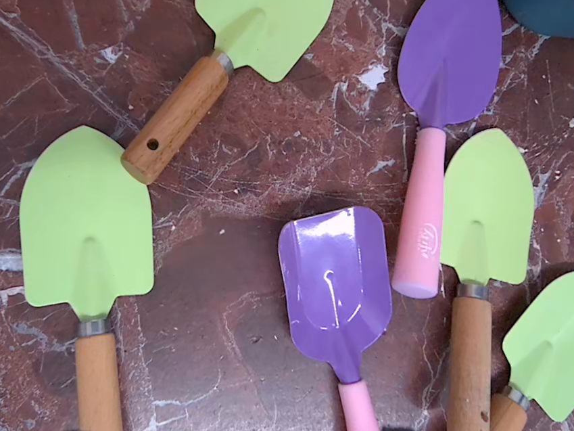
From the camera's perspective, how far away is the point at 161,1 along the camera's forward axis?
276mm

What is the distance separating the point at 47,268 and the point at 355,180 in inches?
7.81

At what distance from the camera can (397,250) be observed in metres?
0.29

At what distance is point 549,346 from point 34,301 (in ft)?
1.12

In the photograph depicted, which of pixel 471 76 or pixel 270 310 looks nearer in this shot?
pixel 270 310

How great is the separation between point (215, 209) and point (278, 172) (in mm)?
47

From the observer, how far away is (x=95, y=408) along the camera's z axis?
23.6 cm

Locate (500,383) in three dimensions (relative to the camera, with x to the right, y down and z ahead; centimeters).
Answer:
(14.4, 10.7, 33.7)

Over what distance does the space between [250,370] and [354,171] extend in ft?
0.45

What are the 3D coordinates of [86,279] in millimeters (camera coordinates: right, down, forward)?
(-118, 35, 256)

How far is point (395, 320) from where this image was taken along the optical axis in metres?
0.32

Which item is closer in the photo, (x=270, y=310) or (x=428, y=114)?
(x=270, y=310)

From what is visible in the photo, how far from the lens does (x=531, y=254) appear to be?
34.6 cm

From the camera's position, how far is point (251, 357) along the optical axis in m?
0.29

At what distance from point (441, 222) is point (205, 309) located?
15.3cm

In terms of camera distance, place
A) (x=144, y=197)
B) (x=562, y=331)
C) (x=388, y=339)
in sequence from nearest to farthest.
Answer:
(x=144, y=197), (x=388, y=339), (x=562, y=331)

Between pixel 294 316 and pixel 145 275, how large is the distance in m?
0.09

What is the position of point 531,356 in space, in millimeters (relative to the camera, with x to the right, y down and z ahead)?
(165, 89, 339)

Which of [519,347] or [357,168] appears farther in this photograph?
[519,347]

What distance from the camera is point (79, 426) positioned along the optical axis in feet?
0.77

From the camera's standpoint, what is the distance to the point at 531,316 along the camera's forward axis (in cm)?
33.5

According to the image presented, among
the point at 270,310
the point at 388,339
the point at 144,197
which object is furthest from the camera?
the point at 388,339

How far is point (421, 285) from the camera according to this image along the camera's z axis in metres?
0.28
